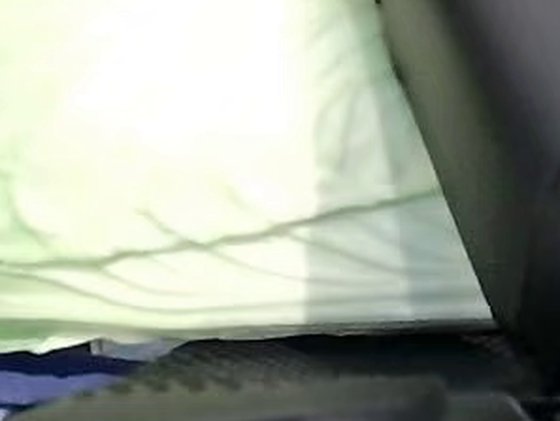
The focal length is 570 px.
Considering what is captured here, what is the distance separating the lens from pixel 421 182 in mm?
86

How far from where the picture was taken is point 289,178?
0.295 ft

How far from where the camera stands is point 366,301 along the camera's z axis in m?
0.090

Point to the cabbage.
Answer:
(82,146)

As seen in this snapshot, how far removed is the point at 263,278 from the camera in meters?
0.094
